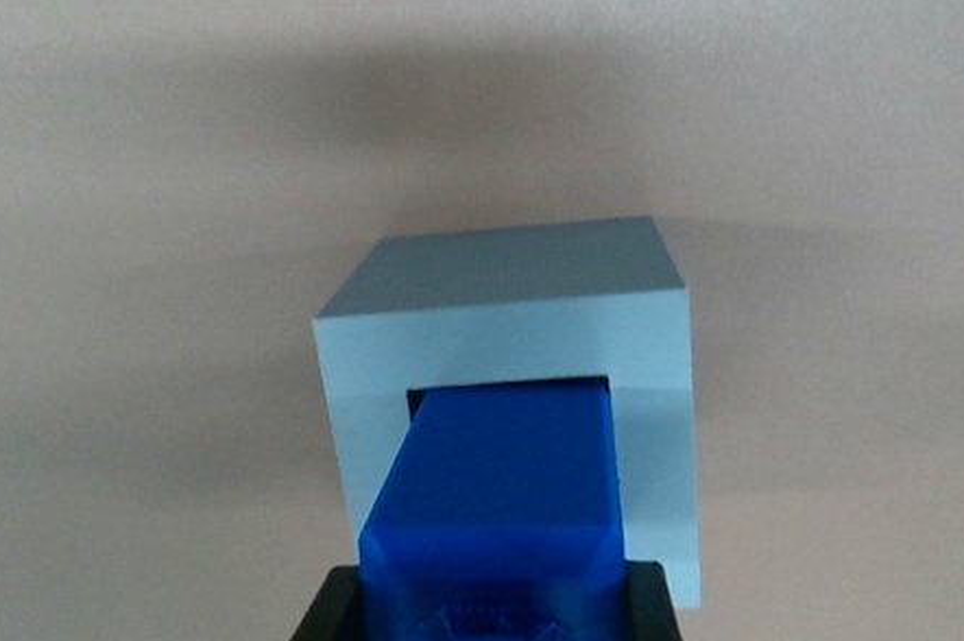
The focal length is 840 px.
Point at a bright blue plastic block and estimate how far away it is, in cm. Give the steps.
Pixel: (493, 528)
Edges: (366, 587), (623, 573)
Span in pixels = √((623 − 366)² + (587 − 573)²) = 257 px
True span ≈ 4.4 cm
Distance from the camera = focal length × true span / span in pixels = 840 × 4.4 / 257 = 14.4 cm
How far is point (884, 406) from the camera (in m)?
0.29
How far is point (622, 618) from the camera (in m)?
0.14
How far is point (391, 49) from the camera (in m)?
0.26
